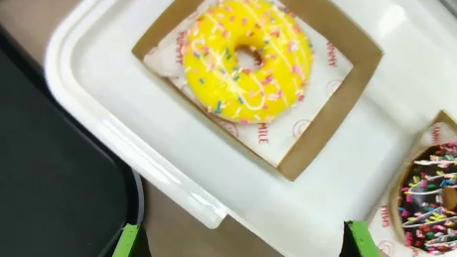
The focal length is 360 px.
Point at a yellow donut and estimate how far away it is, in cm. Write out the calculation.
Pixel: (238, 94)
Opposite edges: (211, 7), (281, 111)
Apparent size = √((281 − 211)² + (111 − 7)²) = 125 px
Physical size ≈ 8.8 cm
Distance from the camera = focal length × physical size / apparent size = 360 × 8.8 / 125 = 25.3 cm
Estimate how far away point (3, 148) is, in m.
0.225
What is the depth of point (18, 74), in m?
0.235
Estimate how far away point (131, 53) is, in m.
0.252
